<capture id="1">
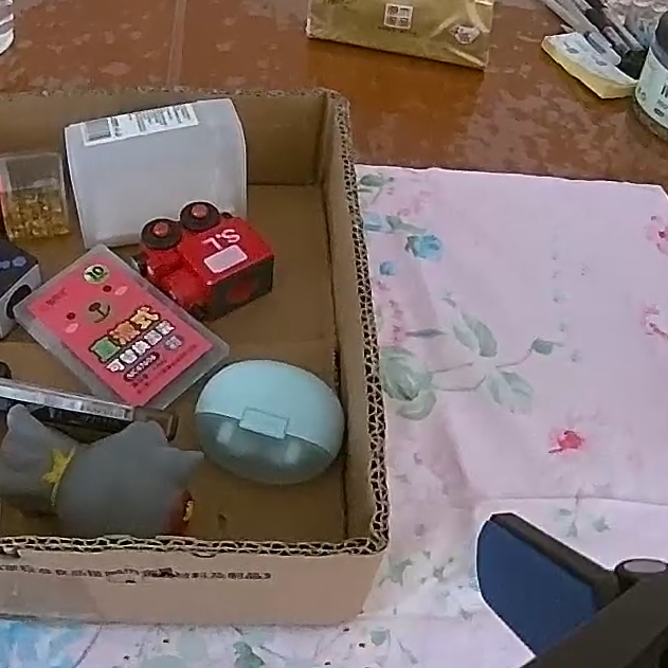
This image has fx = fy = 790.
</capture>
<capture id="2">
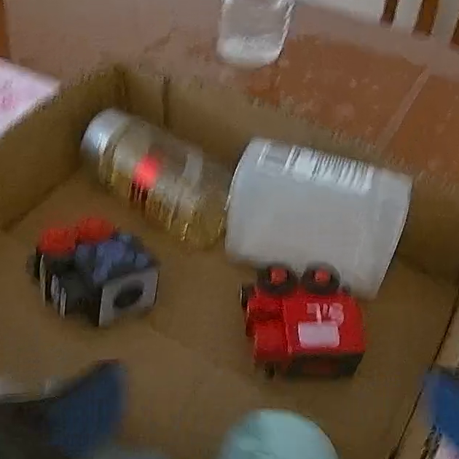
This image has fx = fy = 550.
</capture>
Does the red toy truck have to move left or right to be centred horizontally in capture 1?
right
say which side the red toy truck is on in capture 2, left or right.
right
